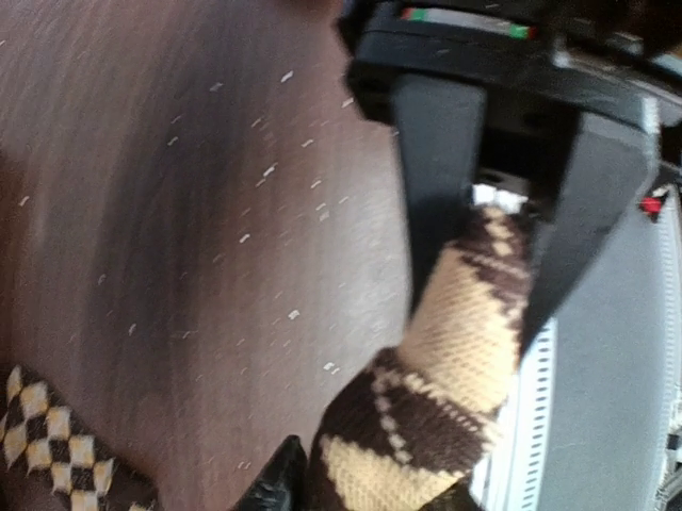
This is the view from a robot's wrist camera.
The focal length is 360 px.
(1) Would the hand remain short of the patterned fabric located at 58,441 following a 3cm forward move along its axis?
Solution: yes
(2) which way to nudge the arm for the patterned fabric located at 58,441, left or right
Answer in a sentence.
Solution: To line up with the patterned fabric located at 58,441, the gripper must shift left.
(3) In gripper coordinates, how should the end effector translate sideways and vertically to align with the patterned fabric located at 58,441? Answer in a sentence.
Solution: The sideways and vertical offset from the gripper's axis to the patterned fabric located at 58,441 is 24.0cm to the left and 12.6cm down.
